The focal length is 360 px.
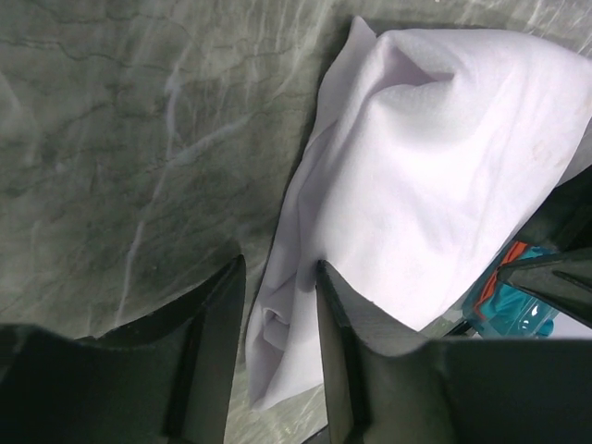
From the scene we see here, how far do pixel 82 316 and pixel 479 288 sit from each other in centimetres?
49.1

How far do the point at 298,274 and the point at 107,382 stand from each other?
10.7cm

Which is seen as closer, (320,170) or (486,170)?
(320,170)

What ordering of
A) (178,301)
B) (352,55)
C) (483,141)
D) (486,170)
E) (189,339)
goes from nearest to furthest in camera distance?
(189,339) < (178,301) < (352,55) < (483,141) < (486,170)

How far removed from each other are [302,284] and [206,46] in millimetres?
95

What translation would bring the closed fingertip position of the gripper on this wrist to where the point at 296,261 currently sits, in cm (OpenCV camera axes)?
(0.7, -0.2, 0.9)

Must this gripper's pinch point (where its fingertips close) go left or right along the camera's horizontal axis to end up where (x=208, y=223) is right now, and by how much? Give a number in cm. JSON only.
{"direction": "left", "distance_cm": 2.6}

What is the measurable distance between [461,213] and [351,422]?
6.25 inches

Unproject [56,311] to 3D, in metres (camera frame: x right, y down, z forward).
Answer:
(-0.076, 0.028, 0.115)

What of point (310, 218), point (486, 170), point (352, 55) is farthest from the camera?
point (486, 170)

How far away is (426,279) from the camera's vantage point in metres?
0.197

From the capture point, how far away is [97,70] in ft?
0.280

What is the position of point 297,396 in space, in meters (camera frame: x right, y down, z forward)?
(0.002, 0.142, 0.297)

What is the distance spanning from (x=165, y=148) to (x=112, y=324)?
0.070 meters

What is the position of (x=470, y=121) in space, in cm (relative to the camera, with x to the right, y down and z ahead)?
(7.5, -4.4, 15.3)

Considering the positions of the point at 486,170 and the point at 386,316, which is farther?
the point at 486,170

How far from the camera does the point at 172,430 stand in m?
0.071

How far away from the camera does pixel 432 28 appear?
5.87 inches

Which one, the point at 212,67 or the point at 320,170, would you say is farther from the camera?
the point at 320,170

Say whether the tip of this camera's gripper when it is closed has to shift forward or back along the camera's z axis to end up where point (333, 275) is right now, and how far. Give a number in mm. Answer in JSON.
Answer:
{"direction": "back", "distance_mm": 25}

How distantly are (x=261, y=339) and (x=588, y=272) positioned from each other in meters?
0.221

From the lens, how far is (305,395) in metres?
0.308

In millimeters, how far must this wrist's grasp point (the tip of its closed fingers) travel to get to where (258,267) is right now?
21

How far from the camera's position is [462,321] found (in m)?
0.578

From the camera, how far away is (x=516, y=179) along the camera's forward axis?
0.733ft

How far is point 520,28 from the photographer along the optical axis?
192 millimetres

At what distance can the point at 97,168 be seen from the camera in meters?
0.098
